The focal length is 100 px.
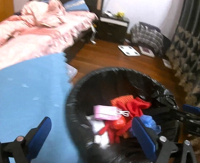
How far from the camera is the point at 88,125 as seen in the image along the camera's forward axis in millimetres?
200

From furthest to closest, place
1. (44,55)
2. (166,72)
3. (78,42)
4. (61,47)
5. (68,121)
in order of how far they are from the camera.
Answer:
(166,72) > (78,42) > (61,47) > (44,55) > (68,121)

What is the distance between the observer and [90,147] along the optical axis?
0.469ft

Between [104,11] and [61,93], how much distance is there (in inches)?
78.36

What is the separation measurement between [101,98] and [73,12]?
5.371 feet

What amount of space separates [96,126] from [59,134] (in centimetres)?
14.2

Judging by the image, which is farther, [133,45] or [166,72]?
[133,45]

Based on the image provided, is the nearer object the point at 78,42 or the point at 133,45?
the point at 78,42

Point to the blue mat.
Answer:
(14, 101)

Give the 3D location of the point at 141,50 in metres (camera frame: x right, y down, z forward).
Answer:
(0.746, -0.548, 1.629)

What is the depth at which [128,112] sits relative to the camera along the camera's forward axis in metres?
0.33

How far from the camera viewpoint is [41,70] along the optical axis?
1.032 ft

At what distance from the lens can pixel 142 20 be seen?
5.211ft

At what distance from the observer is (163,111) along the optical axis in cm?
27.2

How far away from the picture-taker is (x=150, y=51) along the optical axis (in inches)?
66.71

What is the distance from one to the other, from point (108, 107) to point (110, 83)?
10.0cm

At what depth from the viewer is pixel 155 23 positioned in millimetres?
1538

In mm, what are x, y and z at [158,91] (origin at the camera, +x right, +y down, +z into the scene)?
(215, 33, 325)

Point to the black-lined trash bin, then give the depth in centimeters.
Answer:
[74, 97], 23.3 centimeters
